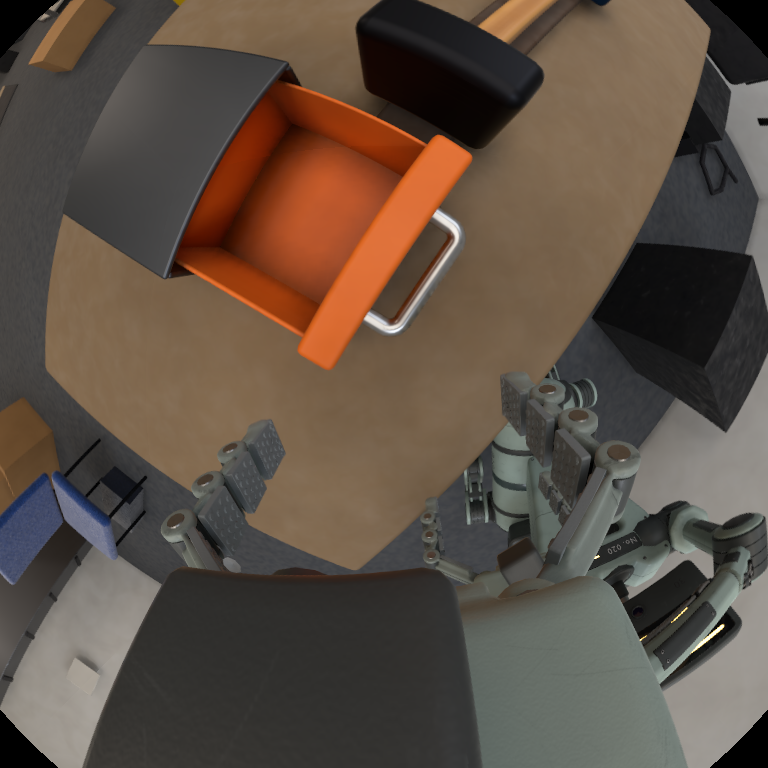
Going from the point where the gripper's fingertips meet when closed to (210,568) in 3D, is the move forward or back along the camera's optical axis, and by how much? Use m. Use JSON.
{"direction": "back", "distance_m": 0.086}

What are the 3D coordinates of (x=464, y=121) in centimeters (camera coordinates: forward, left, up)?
(17.9, -6.7, 21.8)

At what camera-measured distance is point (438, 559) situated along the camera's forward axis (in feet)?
0.747

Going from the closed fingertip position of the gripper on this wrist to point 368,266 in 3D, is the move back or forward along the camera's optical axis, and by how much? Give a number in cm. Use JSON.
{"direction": "forward", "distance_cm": 3.1}

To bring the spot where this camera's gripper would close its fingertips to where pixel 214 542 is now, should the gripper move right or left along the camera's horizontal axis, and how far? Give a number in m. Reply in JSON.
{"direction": "left", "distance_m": 0.066}

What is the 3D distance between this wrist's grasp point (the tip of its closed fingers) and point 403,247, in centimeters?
10.5

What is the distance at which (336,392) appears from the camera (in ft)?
1.170

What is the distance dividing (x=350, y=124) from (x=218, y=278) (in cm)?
15.8

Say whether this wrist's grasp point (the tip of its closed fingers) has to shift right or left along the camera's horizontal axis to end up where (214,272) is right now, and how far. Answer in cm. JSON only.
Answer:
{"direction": "left", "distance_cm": 13.6}

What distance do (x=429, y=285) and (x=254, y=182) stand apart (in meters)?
0.215

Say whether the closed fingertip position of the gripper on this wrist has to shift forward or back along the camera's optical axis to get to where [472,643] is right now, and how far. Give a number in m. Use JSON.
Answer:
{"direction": "back", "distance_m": 0.121}

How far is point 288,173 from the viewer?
244 mm

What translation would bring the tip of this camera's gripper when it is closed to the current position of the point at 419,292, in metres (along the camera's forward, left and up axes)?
(0.086, -0.027, 0.090)

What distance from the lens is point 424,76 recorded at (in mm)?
140

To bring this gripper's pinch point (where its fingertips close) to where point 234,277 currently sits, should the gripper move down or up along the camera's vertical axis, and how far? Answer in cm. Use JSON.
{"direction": "up", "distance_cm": 10.5}

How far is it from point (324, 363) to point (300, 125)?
0.820 ft

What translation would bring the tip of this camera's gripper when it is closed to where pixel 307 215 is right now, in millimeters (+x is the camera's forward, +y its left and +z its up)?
(114, 77, 184)

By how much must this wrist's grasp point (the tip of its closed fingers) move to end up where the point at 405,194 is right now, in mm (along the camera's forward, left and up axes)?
(13, -12, 133)

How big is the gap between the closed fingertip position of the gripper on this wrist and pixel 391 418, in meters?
0.222

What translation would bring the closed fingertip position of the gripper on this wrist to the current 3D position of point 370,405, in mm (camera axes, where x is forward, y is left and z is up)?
(214, 17, -9)
